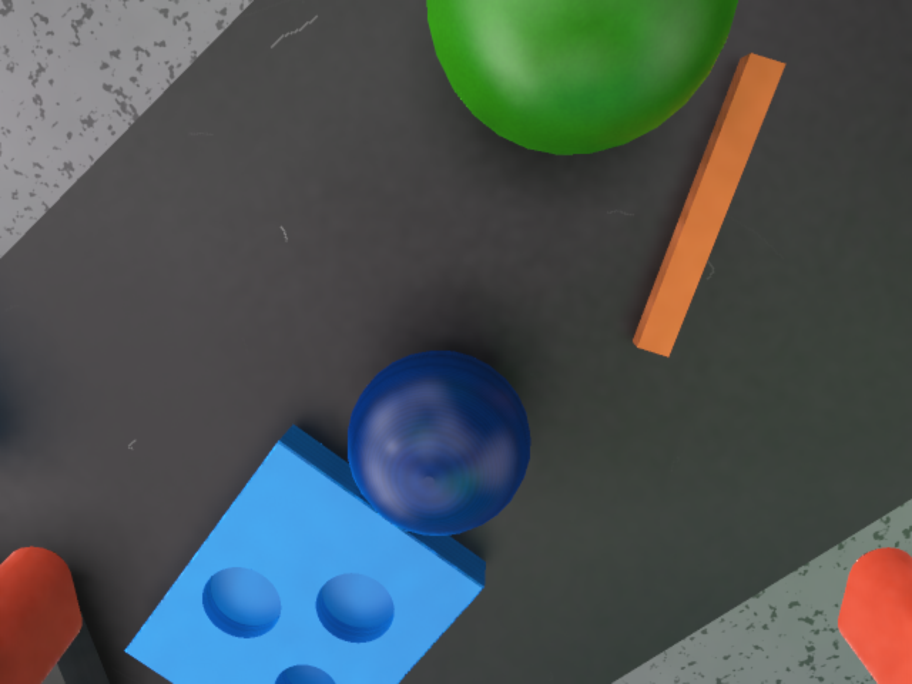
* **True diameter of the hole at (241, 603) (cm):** 2.2
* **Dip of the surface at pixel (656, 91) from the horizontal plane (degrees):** 51
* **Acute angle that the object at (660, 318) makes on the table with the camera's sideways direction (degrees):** 73
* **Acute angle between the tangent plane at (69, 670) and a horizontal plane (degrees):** 89
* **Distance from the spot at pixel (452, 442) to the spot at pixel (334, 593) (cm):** 7.9
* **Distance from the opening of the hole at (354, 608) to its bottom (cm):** 0.6
